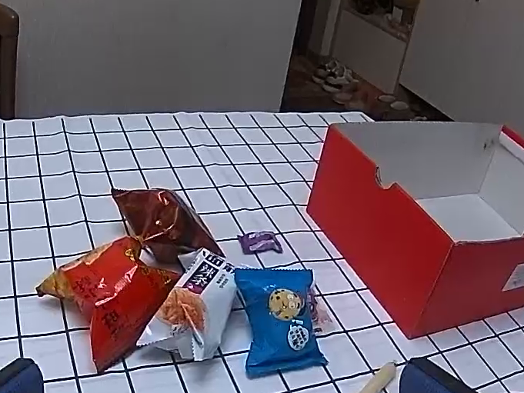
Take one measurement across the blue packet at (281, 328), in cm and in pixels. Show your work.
Real size: about 7.7 cm
Opposite edges: (274, 269), (286, 369)
Size in the image = sqrt((286 - 274)^2 + (369 - 269)^2) = 101 px
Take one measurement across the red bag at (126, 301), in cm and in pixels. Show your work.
Real size: about 6.5 cm
Opposite edges: (100, 252), (142, 331)
Size in the image = sqrt((142 - 100)^2 + (331 - 252)^2) = 89 px
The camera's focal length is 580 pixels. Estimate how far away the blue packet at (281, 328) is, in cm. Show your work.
Distance from the camera = focal length * real size / size in the image = 580 * 7.7 / 101 = 44.2 cm
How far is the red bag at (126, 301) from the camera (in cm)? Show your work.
Distance from the camera = focal length * real size / size in the image = 580 * 6.5 / 89 = 42.4 cm
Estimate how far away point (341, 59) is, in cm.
310.1
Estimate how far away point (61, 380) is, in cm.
38.5
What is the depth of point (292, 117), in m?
0.803
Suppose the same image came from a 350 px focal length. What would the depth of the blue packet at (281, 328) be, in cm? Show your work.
Distance from the camera = focal length * real size / size in the image = 350 * 7.7 / 101 = 26.7 cm
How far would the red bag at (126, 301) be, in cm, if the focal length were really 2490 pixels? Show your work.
Distance from the camera = focal length * real size / size in the image = 2490 * 6.5 / 89 = 181.9 cm
